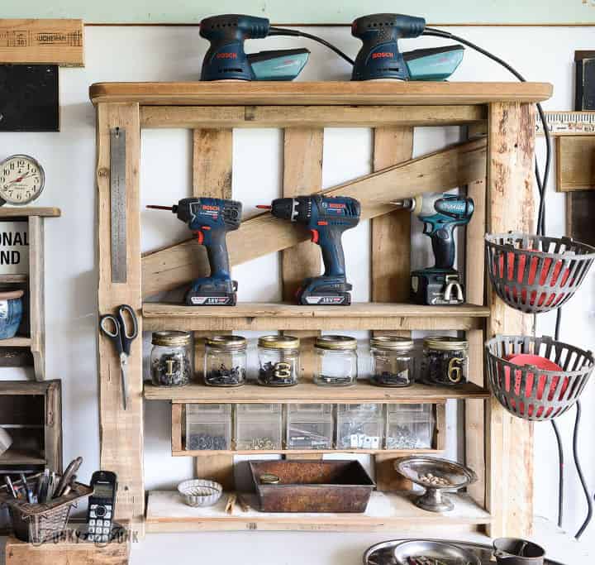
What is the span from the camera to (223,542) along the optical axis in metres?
1.81

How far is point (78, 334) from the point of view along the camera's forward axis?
2.03 meters

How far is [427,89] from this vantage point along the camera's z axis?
175cm

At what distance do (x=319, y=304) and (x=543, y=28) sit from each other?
1190 mm

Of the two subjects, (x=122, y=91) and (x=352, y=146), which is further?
(x=352, y=146)

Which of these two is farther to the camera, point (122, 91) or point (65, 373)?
point (65, 373)

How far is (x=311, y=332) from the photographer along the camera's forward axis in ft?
6.66

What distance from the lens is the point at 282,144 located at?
2020 mm

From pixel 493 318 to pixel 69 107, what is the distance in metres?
1.49

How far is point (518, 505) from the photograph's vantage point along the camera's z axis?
6.12ft

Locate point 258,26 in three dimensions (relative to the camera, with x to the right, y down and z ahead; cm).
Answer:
(-12, -76, 182)

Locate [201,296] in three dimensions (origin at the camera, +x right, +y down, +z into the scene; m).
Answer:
(-0.29, 0.04, 1.84)

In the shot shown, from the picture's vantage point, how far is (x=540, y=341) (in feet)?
5.89

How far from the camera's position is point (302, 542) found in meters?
1.81

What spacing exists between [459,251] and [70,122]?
4.43 ft

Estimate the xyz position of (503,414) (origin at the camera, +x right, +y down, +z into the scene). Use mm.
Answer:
(621, 396, 1847)

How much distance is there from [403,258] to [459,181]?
309 millimetres

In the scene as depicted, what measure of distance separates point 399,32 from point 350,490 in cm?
136

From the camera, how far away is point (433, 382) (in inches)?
76.0

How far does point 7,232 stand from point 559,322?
1.85 meters

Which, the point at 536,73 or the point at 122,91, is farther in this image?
the point at 536,73
